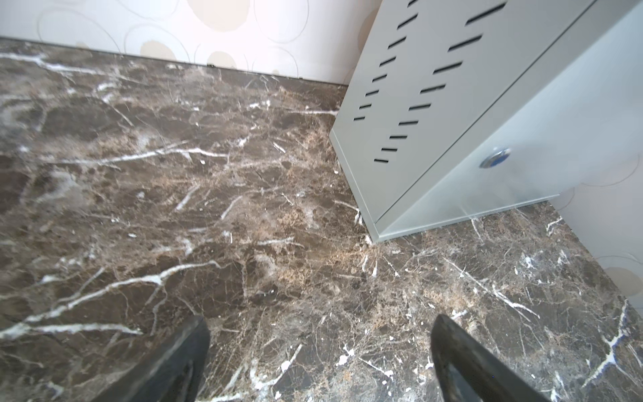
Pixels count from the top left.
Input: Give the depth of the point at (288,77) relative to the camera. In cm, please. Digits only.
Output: 48.9
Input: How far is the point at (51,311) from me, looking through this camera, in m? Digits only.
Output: 0.202
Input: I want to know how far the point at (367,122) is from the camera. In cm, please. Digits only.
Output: 31.7
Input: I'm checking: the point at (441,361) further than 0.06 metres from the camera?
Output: yes
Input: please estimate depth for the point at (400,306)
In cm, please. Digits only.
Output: 29.8
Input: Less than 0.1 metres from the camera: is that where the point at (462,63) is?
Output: no
